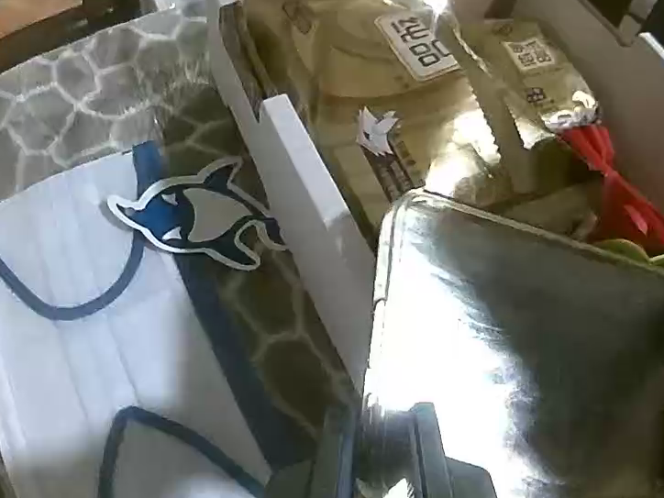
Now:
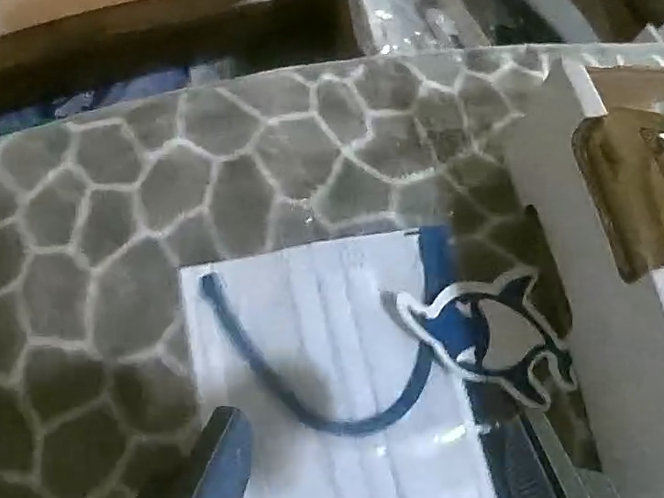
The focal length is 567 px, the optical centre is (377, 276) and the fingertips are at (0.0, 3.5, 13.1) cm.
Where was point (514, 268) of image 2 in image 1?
[218, 160]
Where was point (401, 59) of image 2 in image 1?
[129, 25]
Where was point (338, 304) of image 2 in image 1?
[68, 218]
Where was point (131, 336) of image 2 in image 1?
out of view
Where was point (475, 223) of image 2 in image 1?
[185, 133]
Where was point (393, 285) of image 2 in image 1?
[109, 193]
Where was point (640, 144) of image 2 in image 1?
[283, 16]
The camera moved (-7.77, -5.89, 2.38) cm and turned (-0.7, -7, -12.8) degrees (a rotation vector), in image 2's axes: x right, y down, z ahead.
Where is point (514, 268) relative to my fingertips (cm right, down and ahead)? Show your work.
Match in image 1: (218, 160)
Lens distortion: small
With the camera's turn undone = (218, 160) rotated by (0.7, 7, 12.8) degrees = (319, 131)
Disparity in x = 319 − 514 = -195 px
Pixels from centre = 319 − 377 = -58 px
Depth = (focal length × move right − pixels from centre × move ahead) ÷ disparity = (567 × (-7.77) − (-58) × 2.38) ÷ (-195) = (-4405.59 − (-138.04)) ÷ (-195) = -4267.55 ÷ (-195) = 21.9 cm
Right of the camera = (x − centre x) × depth ÷ focal length = (514 − 377) × 21.9 ÷ 567 = 5.3 cm
Down from the camera = (y − centre y) × depth ÷ focal length = (268 − 276) × 21.9 ÷ 567 = -0.3 cm
Offset = (right, down, depth) − fingertips = (5.3, -0.3, 21.9) − (0.0, 3.5, 13.1) = (5.3, -3.8, 8.8) cm
If I closed now, would that point be between the fingertips? no
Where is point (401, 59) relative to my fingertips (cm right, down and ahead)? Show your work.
Match in image 1: (129, 25)
Lens distortion: too large to triangulate
Depth by eye ≈ 24.3 cm
Right of the camera ≈ 1.1 cm
Down from the camera ≈ -9.8 cm
Offset = (right, down, depth) − fingertips = (1.1, -9.8, 24.3) − (0.0, 3.5, 13.1) = (1.1, -13.3, 11.2) cm
If I closed now, would that point be between the fingertips? no
